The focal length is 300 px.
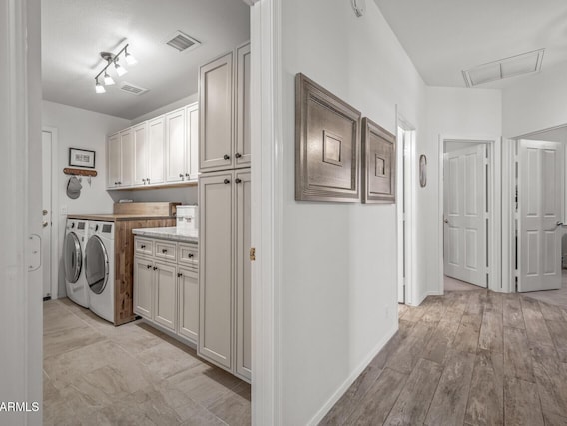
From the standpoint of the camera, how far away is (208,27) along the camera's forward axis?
2368 mm

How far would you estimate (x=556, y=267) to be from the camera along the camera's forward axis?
162 inches

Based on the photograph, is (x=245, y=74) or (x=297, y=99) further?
(x=245, y=74)

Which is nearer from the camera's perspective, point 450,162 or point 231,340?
point 231,340

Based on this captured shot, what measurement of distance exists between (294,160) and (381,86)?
4.92 ft

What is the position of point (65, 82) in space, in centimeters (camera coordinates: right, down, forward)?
(-242, -145, 339)

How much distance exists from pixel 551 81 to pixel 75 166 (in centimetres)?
600

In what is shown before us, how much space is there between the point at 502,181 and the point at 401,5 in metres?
2.82

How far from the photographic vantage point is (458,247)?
4.67 meters

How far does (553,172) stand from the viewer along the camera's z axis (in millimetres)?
4143

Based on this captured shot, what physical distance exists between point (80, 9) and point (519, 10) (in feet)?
11.0

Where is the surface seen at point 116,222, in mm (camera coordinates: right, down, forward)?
(-1619, 92, 2959)

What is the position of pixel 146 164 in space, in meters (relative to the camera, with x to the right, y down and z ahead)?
(-1.71, -0.61, 3.81)

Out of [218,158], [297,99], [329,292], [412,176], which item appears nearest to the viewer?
[297,99]

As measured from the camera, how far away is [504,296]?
12.5 feet

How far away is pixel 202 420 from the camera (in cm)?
167

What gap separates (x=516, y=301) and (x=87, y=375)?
4419 mm

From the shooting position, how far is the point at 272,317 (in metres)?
1.31

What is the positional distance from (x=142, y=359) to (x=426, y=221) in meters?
3.48

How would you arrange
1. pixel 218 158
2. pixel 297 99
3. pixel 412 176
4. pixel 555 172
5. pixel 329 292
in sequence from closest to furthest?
pixel 297 99 < pixel 329 292 < pixel 218 158 < pixel 412 176 < pixel 555 172

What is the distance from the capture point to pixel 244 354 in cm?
189

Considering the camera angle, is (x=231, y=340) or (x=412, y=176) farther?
(x=412, y=176)

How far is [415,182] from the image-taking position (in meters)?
3.48
